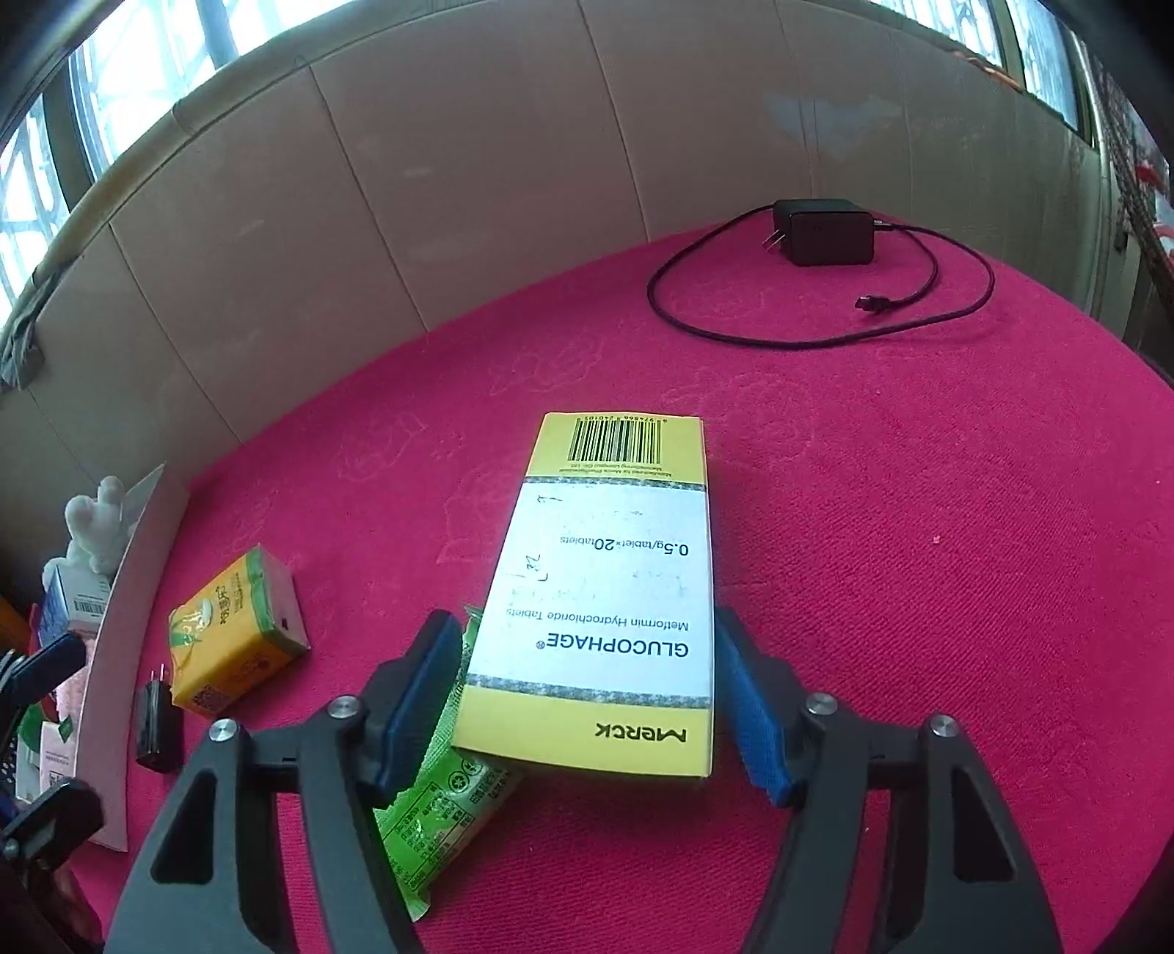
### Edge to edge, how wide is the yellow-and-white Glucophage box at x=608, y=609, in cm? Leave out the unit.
5.6

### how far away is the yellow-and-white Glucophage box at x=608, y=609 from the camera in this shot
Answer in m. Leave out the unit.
0.105

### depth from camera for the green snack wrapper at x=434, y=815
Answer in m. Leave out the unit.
0.095

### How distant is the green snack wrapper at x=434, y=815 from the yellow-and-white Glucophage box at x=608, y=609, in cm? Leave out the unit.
7.5

